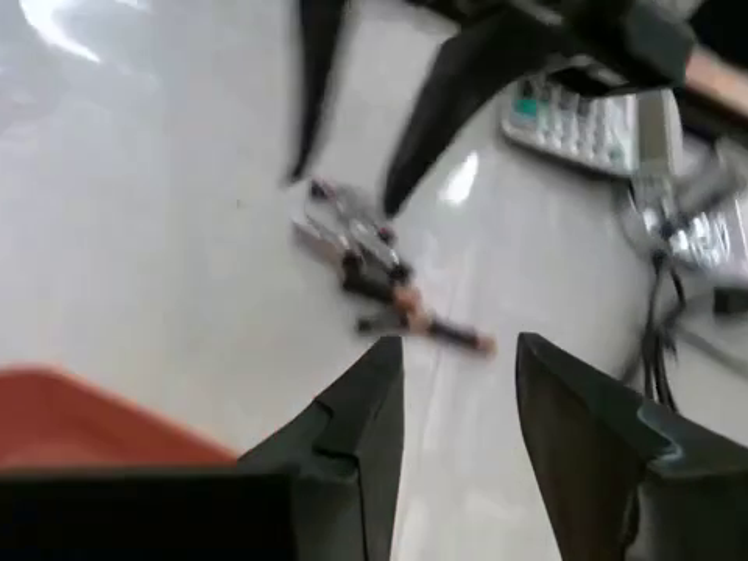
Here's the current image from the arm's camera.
(1) How far should the end effector advance along its axis to be level with the orange tray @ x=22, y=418? A rough figure will do. Answer in a sentence.
Solution: Along where the gripper points, the separation between its tips and the orange tray is 63 millimetres.
(2) How much should the hand move in the plane normal to the approach direction to point right at the orange tray? A rough figure will do. Answer in a sentence.
Solution: Lining up the fingers on the orange tray means moving them 156 millimetres left and 59 millimetres down.
(3) is the plug @ x=739, y=298 on the gripper's right side
Solution: yes
